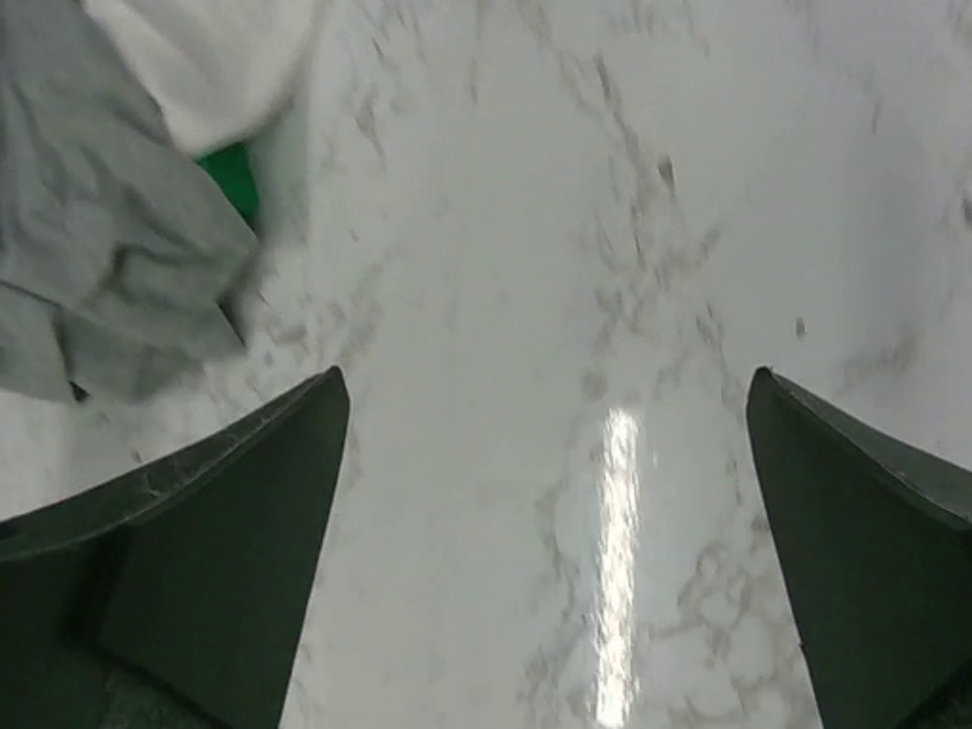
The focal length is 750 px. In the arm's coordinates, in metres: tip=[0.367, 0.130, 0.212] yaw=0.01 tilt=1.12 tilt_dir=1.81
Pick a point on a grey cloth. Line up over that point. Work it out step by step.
Grey cloth: pixel (99, 249)
Going straight down, the gripper lands at: (740, 419)
Gap right in the image ≈ -0.304 m
Gap up in the image ≈ 0.089 m
Image right, in the arm's axes = (cos(yaw), sin(yaw)) = (cos(0.01), sin(0.01)) = (1.000, 0.010)
Image up, in the arm's axes = (-sin(yaw), cos(yaw)) = (-0.010, 1.000)
Move = gap right × image right + gap up × image up = -0.304 × (1.000, 0.010) + 0.089 × (-0.010, 1.000) = (-0.305, 0.086) m
Goal = tip + move = (0.367, 0.130) + (-0.305, 0.086) = (0.062, 0.216) m
Distance to move = √((-0.305)² + 0.086²) = 0.317 m
Already lined up (within 0.02 m)? 0.317 ≥ 0.02, so no
